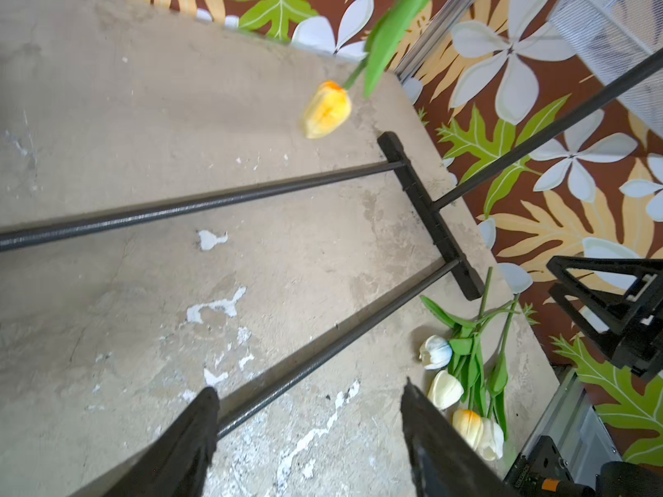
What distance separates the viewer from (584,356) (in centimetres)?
58.3

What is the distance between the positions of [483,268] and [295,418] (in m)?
0.45

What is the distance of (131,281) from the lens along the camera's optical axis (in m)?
0.23

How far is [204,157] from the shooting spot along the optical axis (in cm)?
31.6

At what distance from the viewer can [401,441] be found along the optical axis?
1.049ft

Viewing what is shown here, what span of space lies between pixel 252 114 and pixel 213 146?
0.09 m

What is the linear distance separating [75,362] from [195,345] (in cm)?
8.3

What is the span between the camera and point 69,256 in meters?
0.21

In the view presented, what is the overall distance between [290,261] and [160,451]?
26.4 cm

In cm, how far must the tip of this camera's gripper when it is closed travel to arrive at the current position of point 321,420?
21.4

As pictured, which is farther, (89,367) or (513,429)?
(513,429)

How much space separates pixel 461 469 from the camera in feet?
0.21

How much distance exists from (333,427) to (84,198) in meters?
0.31

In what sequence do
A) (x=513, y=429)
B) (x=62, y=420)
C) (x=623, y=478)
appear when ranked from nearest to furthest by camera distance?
(x=62, y=420)
(x=623, y=478)
(x=513, y=429)

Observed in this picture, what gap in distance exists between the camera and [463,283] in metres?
0.49

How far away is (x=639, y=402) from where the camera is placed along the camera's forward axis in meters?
0.53

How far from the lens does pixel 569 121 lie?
32.2cm

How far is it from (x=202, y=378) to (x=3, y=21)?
379 mm

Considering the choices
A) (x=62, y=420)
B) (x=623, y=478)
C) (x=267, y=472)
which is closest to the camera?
(x=62, y=420)

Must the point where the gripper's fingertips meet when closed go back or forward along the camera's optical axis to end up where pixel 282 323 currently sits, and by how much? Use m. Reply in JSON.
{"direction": "forward", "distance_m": 0.198}

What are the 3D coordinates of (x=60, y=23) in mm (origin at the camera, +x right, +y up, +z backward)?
(-294, 228, -280)

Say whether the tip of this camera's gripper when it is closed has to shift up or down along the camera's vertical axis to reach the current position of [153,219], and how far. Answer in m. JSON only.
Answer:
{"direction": "up", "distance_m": 0.075}

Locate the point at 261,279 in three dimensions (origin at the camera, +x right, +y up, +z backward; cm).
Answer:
(-7.7, -3.1, -29.8)

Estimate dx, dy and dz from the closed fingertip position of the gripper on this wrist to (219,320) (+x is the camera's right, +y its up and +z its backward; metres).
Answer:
(-0.101, -0.015, -0.164)

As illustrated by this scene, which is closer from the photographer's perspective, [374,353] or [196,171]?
[196,171]

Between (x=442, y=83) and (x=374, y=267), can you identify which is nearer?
(x=374, y=267)

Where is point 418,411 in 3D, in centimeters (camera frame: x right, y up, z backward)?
(2.5, -4.5, -8.4)
